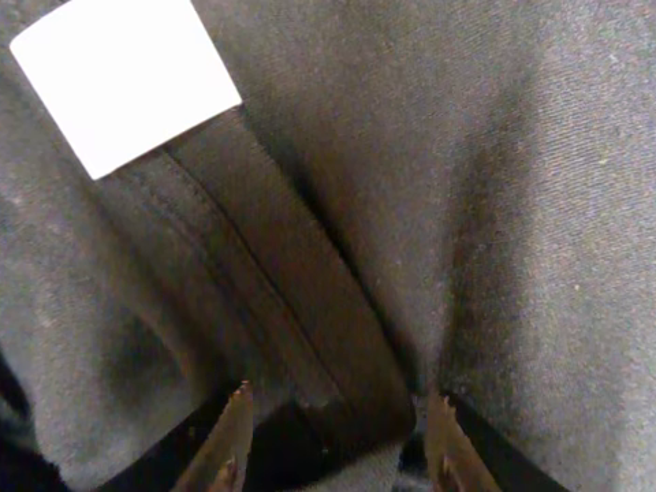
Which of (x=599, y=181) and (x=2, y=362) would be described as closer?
(x=599, y=181)

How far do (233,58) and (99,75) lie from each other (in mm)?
28

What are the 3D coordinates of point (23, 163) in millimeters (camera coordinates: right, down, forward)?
(-65, -18, 96)

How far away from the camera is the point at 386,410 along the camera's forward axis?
0.334ft

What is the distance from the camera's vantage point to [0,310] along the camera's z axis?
0.374 ft

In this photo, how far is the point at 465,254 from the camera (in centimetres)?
9.4

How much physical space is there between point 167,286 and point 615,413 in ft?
0.365

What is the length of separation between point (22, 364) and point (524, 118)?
13.5 cm

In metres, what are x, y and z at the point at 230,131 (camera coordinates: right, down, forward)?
(-0.020, -0.023, 0.091)

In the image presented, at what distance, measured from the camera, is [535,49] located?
8.5 cm

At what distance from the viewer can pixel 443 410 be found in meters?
0.082

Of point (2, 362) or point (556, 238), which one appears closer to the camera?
point (556, 238)

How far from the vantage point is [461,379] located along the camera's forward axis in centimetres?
10.2

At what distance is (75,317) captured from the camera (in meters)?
0.102

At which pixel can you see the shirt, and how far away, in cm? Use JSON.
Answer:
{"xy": [559, 205], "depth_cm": 9.2}

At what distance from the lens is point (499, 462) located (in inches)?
2.40

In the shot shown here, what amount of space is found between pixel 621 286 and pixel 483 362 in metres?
0.035
